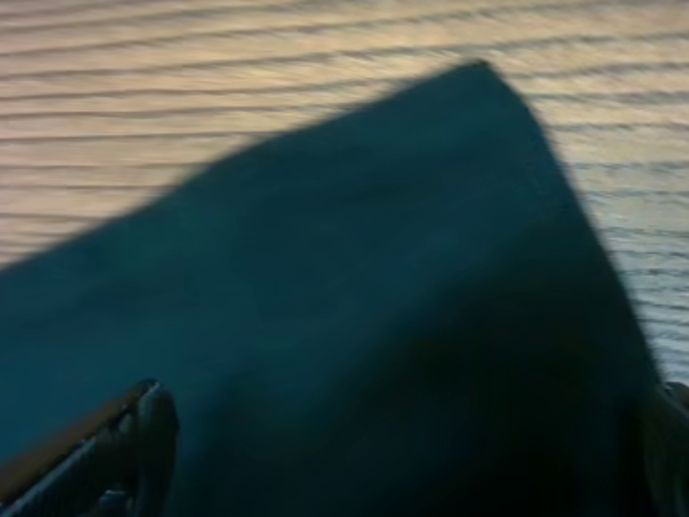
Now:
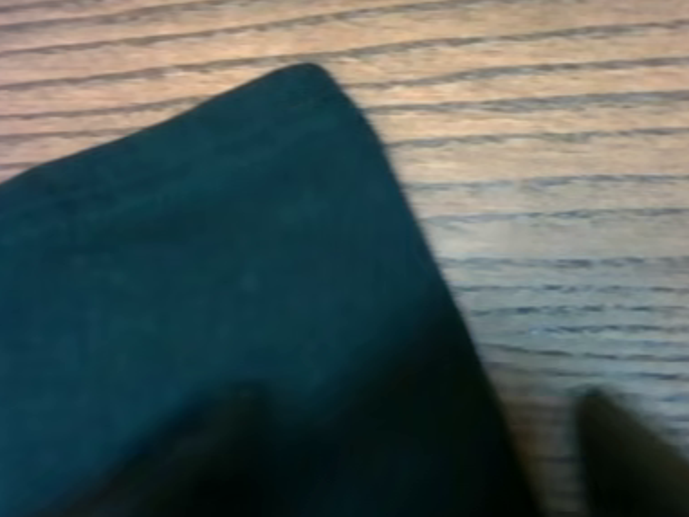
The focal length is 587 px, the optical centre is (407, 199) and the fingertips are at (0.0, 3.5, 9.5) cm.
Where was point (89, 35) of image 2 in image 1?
[261, 21]
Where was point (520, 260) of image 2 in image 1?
[650, 230]
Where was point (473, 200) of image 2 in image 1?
[609, 179]
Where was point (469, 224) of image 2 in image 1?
[607, 199]
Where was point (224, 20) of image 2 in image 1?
[380, 12]
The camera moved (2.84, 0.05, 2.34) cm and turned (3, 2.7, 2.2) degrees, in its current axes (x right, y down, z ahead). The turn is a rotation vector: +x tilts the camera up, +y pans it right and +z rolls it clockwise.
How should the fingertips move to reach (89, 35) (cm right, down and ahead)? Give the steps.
Same point in image 1: (261, 21)
Lens distortion: small
Without the rotation = (261, 21) rotated by (-3, -2.7, -2.2) degrees = (227, 58)
Shift in x = 227 − 89 = 138 px
Pixels from centre = 227 − 407 = -180 px
Depth = (focal length × move right − pixels from centre × move ahead) / shift = (587 × 2.84 − (-180) × 2.34) / 138 = (1667.08 − (-421.2)) / 138 = 2088.28 / 138 = 15.1 cm
Right of the camera = (x − centre x) × depth / focal length = (89 − 407) × 15.1 / 587 = -8.2 cm
Down from the camera = (y − centre y) × depth / focal length = (35 − 199) × 15.1 / 587 = -4.2 cm
Offset = (right, down, depth) − fingertips = (-8.2, -4.2, 15.1) − (0.0, 3.5, 9.5) = (-8.2, -7.7, 5.6) cm
Between the fingers? no
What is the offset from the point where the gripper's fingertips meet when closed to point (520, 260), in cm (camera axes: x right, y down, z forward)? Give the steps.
Same point in image 1: (650, 230)
Lens distortion: small
Without the rotation = (650, 230) rotated by (-3, -2.7, -2.2) degrees = (621, 251)
Shift in x = 621 − 520 = 101 px
Pixels from centre = 621 − 407 = 214 px
Depth = (focal length × move right − pixels from centre × move ahead) / shift = (587 × 2.84 − 214 × 2.34) / 101 = (1667.08 − 500.76) / 101 = 1166.32 / 101 = 11.5 cm
Right of the camera = (x − centre x) × depth / focal length = (520 − 407) × 11.5 / 587 = 2.2 cm
Down from the camera = (y − centre y) × depth / focal length = (260 − 199) × 11.5 / 587 = 1.2 cm
Offset = (right, down, depth) − fingertips = (2.2, 1.2, 11.5) − (0.0, 3.5, 9.5) = (2.2, -2.3, 2.0) cm
Between the fingers? no
